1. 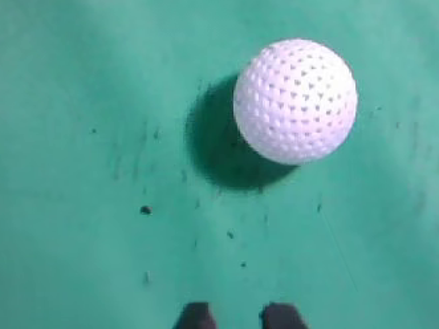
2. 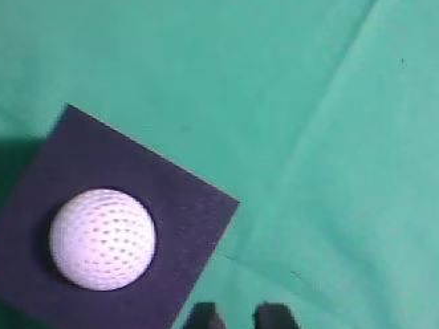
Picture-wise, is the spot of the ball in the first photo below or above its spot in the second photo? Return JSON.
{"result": "above"}
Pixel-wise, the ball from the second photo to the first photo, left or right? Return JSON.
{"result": "right"}
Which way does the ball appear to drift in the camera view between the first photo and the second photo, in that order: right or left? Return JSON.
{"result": "left"}
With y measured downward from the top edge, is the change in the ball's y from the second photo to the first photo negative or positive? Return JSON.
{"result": "negative"}
